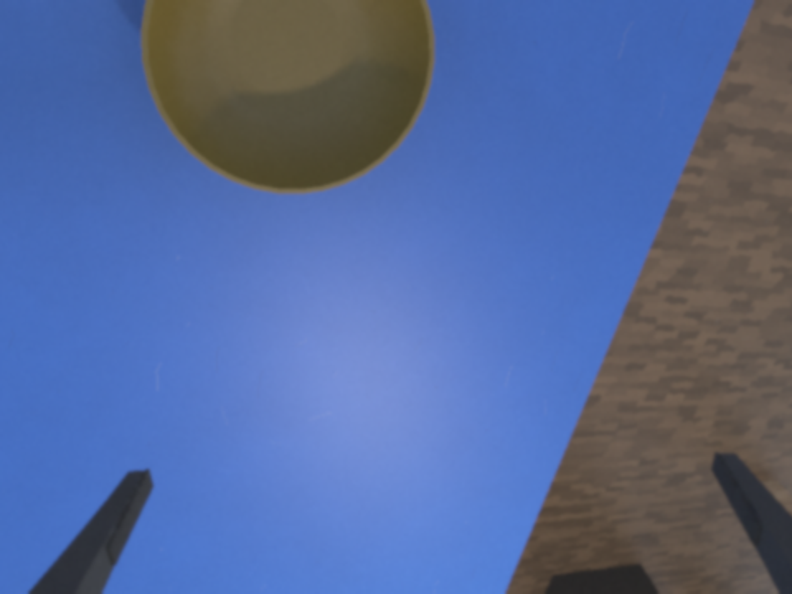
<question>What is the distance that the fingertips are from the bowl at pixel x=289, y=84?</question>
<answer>33.2 centimeters</answer>
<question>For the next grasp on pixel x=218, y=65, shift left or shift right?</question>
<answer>left</answer>
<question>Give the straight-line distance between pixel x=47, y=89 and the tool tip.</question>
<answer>35.4 centimeters</answer>
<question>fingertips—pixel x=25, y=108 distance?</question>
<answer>35.9 centimeters</answer>
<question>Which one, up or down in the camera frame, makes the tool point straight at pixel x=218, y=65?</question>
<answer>up</answer>
